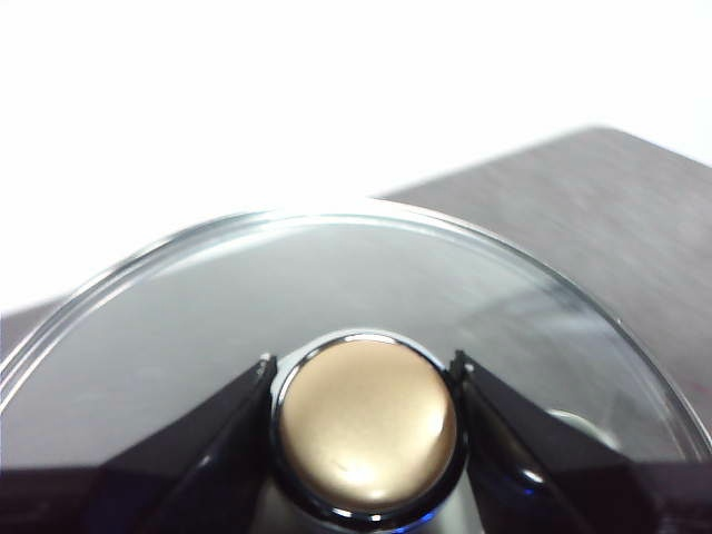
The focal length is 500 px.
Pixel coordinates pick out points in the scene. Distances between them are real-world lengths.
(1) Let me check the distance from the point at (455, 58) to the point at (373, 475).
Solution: 0.83m
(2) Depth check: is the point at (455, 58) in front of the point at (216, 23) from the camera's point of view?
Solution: No
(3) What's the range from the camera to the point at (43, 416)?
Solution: 0.23m
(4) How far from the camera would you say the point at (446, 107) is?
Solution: 0.86m
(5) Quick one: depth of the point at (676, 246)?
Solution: 0.72m
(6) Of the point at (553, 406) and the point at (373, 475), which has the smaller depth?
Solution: The point at (373, 475)
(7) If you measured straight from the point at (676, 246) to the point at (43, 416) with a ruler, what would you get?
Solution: 0.78m
